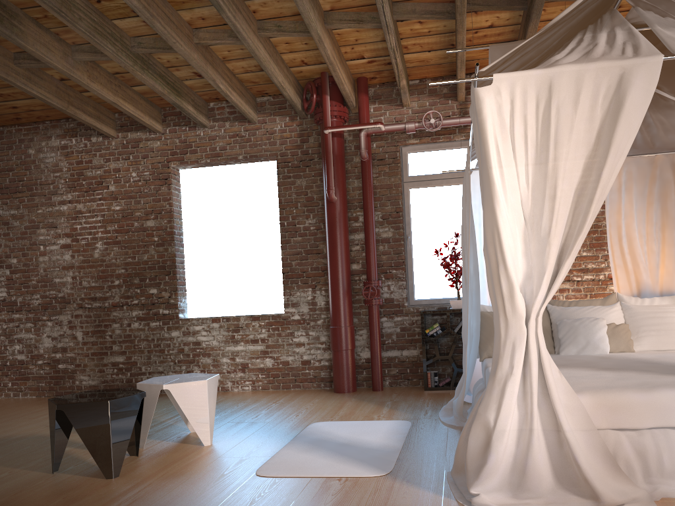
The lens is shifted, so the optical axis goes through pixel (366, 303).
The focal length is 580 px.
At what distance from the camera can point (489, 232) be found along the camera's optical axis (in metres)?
2.90

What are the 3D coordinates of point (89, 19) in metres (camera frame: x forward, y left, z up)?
(4.59, 2.19, 2.24)

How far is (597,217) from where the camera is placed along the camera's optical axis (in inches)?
241

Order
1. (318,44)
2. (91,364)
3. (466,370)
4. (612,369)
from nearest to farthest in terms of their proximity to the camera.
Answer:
(612,369) → (466,370) → (318,44) → (91,364)

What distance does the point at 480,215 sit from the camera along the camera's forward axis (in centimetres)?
508

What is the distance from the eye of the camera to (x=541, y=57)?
330 cm

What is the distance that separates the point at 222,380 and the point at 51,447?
307 centimetres

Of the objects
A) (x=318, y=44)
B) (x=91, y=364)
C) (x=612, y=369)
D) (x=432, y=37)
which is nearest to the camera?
(x=612, y=369)

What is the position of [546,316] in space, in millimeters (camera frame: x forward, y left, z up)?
(4808, -1492, -110)

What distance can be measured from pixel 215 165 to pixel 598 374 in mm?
5157

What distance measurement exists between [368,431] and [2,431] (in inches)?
133

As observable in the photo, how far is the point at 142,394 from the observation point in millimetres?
3846

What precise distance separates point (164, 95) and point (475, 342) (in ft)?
12.9

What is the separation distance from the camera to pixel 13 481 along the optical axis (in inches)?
143

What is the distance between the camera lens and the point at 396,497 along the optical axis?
9.85 ft

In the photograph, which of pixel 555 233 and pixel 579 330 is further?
pixel 579 330

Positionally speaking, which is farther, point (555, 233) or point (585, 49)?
point (585, 49)

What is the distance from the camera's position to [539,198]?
9.36 feet

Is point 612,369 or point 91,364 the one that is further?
point 91,364

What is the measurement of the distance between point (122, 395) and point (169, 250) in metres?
3.44

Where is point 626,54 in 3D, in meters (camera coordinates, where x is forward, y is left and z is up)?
(2.80, -1.25, 1.20)

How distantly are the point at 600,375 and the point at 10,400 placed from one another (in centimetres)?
676

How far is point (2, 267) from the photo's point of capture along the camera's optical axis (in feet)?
23.7
